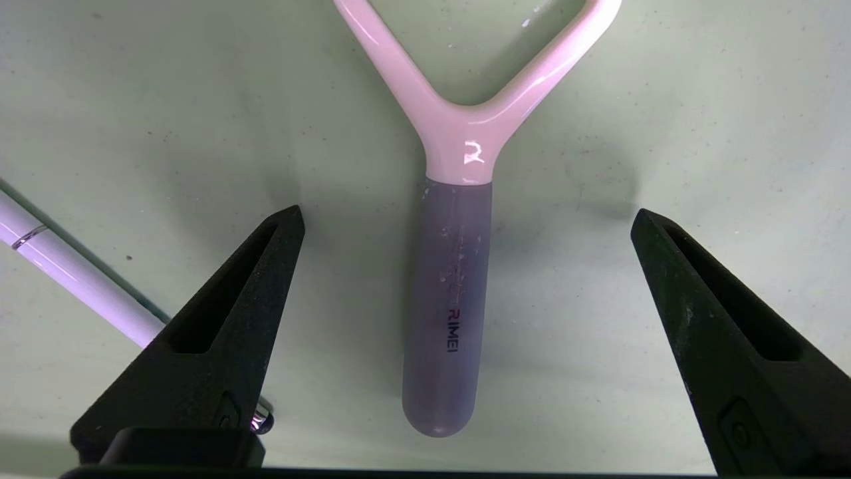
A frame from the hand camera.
Side to side, the width of the grey handle near 453,245 is about 1 in.
The grey handle near 453,245 is at a depth of 5 in.
In camera coordinates, the peeler near 465,132 has a depth of 5 in.
